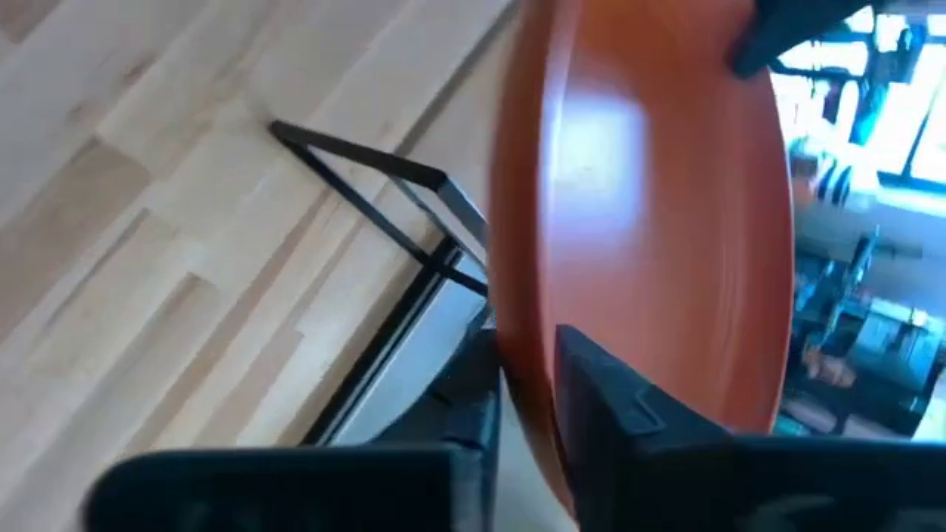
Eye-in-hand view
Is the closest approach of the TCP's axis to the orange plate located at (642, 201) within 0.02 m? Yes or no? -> no
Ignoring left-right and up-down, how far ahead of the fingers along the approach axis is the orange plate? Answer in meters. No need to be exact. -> ~0.07 m
